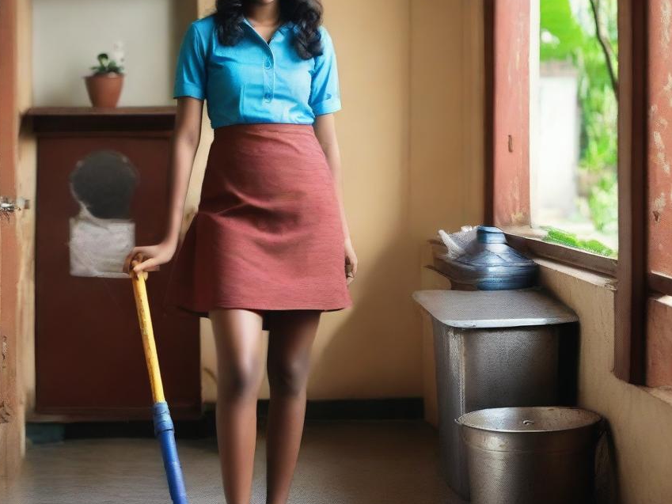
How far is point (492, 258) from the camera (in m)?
3.76
